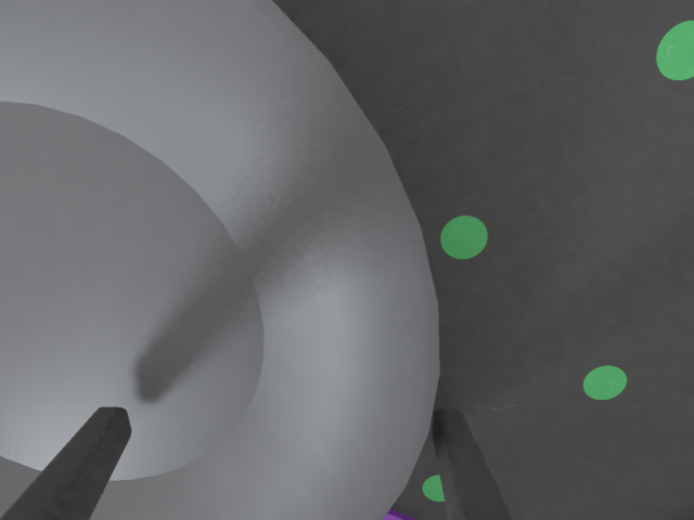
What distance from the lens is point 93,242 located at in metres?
0.105

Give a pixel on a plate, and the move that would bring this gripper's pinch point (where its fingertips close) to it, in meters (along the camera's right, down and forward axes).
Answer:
[205, 265], offset (-0.015, -0.039, -0.013)

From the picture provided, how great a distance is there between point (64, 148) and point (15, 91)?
1.3 centimetres

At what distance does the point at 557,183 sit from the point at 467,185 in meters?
0.019

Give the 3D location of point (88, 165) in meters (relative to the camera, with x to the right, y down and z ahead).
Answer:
(-0.054, -0.020, 0.099)

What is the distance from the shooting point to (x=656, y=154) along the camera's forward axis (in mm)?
96

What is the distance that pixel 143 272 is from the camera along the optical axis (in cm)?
10.7

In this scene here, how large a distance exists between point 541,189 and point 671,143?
0.026 metres

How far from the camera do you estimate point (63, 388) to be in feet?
0.399

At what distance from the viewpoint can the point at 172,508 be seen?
0.130 meters

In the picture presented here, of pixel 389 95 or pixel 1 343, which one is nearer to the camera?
pixel 389 95

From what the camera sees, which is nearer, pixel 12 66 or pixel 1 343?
pixel 12 66

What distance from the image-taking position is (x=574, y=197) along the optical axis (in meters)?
0.101

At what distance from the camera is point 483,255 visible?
0.351 ft

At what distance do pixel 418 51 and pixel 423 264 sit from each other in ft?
0.136

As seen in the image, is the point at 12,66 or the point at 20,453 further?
the point at 20,453

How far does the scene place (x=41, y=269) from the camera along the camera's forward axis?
109 millimetres

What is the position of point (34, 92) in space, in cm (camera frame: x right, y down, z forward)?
(-6.1, -3.3, 9.3)
